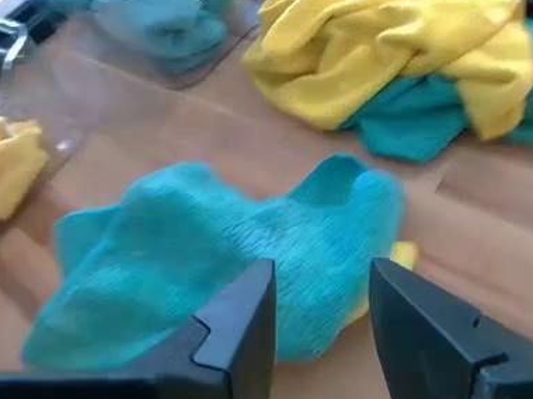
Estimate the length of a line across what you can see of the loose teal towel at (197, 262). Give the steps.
Physical size ≈ 20.9 cm
Edge pixels: (61, 268), (390, 254)
Size in the image = sqrt((390 - 61)^2 + (268 - 254)^2) = 329 px
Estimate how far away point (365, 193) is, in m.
0.268
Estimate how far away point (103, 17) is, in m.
0.430
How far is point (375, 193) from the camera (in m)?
0.268
